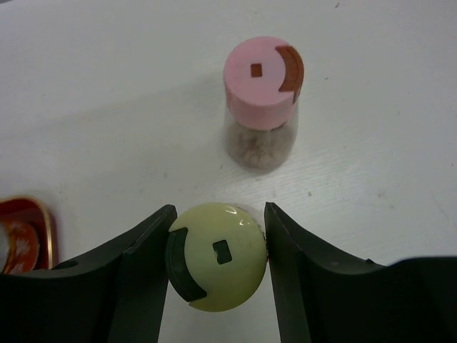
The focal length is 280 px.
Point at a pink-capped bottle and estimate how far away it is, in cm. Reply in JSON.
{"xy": [264, 69], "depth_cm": 16.1}
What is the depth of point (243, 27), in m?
0.30
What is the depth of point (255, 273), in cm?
11.5
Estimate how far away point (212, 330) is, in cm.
22.6
